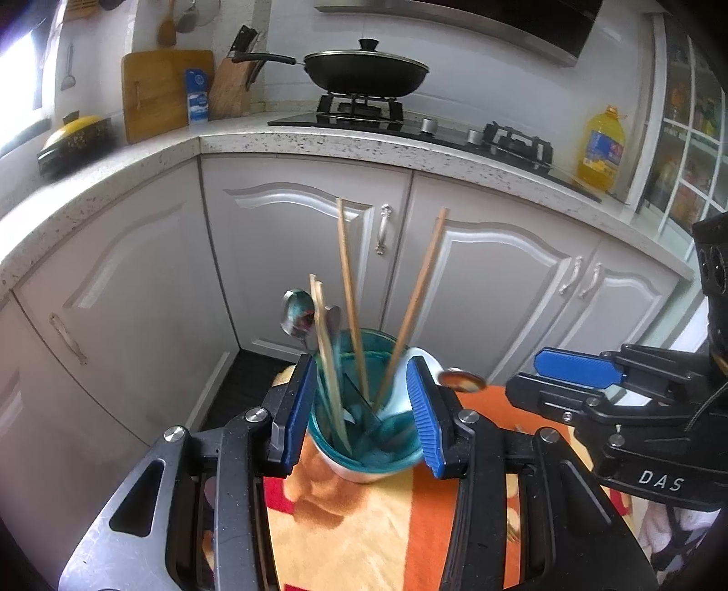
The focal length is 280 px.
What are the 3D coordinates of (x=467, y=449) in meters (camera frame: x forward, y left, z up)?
(0.069, -0.032, -0.045)

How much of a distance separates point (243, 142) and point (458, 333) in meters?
0.658

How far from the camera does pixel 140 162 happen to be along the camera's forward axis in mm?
309

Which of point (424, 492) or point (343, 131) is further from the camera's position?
point (343, 131)

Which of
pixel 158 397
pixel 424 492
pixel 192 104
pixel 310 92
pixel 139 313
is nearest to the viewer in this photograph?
pixel 424 492

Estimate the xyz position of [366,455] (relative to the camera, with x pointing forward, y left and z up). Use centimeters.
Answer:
(27.1, -0.8, -17.3)

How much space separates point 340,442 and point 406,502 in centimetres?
11.3

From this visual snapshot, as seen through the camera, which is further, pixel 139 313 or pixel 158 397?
pixel 158 397

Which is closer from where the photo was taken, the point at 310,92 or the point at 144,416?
the point at 144,416

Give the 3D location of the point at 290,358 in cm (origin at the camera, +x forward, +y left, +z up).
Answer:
(87.6, 22.6, -19.6)

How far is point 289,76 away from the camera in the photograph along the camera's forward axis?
0.783 m

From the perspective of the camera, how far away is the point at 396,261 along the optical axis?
585mm

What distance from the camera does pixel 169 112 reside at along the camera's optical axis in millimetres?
544

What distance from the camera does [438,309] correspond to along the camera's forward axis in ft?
2.128

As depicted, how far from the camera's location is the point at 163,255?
0.462 m

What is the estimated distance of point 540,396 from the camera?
0.105 m

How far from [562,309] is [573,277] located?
10.9 centimetres

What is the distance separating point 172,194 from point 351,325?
47.6cm

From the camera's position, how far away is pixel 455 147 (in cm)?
45.7

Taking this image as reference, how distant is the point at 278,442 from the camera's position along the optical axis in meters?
0.072

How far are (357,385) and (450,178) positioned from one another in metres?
0.384

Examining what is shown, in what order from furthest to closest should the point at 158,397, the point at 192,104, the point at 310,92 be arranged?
the point at 310,92, the point at 192,104, the point at 158,397

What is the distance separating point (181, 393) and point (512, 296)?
85.1 centimetres
